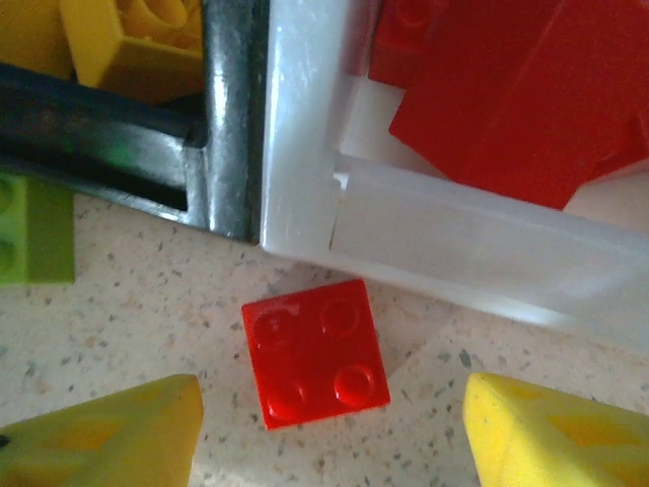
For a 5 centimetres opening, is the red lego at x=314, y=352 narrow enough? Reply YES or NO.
YES
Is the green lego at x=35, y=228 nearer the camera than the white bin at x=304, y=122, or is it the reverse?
the white bin
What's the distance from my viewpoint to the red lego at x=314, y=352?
95 millimetres
